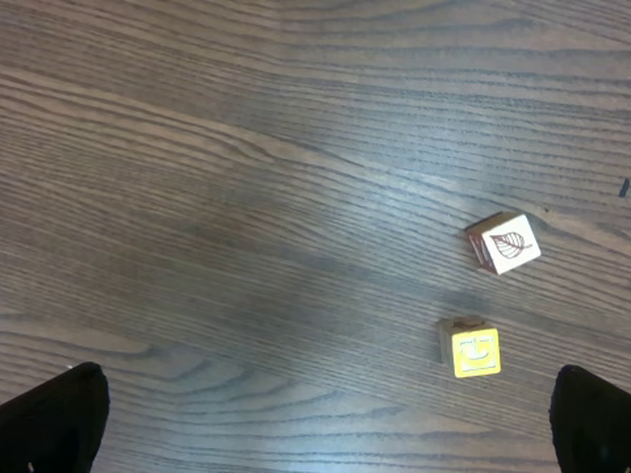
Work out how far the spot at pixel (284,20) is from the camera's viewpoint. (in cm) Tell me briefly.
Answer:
Looks like 28.5 cm.
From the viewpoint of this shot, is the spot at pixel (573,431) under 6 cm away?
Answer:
no
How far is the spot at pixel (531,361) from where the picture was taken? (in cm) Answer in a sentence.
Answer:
It's 30.3 cm away.
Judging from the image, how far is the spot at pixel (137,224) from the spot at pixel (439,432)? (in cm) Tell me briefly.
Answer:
Looks like 26.2 cm.
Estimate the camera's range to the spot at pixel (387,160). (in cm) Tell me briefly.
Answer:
Close to 29.2 cm.
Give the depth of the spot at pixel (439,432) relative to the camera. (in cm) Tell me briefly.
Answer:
30.7 cm from the camera.
